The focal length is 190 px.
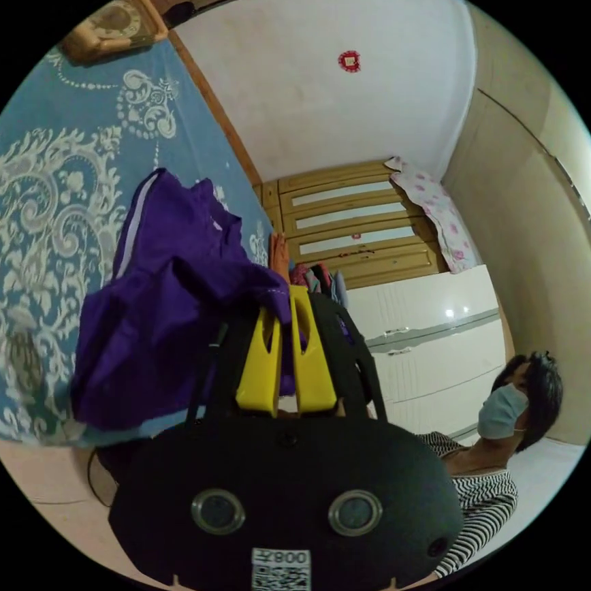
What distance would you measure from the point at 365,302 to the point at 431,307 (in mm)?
848

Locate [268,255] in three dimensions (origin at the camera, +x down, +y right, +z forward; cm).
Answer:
(-28.9, -19.3, 135.8)

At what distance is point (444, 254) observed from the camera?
210.5 cm

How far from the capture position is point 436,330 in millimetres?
1950

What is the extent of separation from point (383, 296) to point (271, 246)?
1.551 metres

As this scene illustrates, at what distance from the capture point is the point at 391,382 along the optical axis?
194.0cm

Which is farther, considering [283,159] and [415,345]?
[283,159]

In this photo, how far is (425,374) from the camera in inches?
73.47

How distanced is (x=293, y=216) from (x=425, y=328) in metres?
2.496

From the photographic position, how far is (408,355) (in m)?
1.974

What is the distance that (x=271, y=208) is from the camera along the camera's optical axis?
118.99 inches

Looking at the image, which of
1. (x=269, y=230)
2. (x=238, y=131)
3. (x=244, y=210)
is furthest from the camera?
(x=238, y=131)

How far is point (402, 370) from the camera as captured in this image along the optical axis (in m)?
1.953

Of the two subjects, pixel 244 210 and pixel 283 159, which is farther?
pixel 283 159

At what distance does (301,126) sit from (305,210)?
1363mm

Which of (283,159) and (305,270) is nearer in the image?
(305,270)

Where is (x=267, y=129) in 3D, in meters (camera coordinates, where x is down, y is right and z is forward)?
(-2.501, -0.392, 2.214)

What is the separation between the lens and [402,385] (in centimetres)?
190.5

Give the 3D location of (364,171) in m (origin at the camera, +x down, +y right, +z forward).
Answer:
(-2.195, 1.252, 2.875)

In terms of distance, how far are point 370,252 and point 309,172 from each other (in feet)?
6.344

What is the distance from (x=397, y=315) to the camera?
83.06 inches

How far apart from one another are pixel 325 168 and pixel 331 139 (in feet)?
1.995

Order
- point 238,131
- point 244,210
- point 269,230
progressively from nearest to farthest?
point 244,210 < point 269,230 < point 238,131
